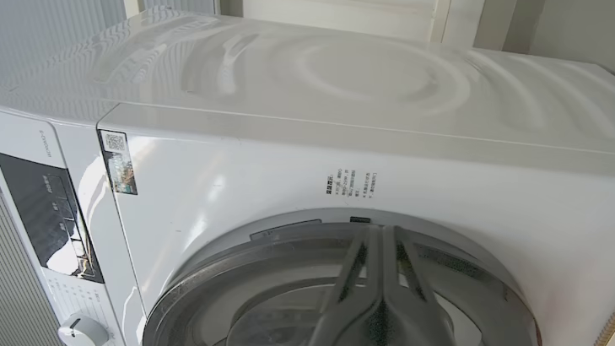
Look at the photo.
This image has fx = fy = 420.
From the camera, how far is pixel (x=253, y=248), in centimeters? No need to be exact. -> approximately 41 cm
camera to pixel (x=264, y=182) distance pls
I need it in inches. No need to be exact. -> approximately 17 in
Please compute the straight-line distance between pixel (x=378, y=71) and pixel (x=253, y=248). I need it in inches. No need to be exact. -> approximately 12 in
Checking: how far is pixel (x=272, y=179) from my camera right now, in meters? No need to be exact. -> approximately 0.42 m
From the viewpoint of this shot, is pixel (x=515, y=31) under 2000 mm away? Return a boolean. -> true
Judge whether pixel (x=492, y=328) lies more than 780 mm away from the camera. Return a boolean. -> false
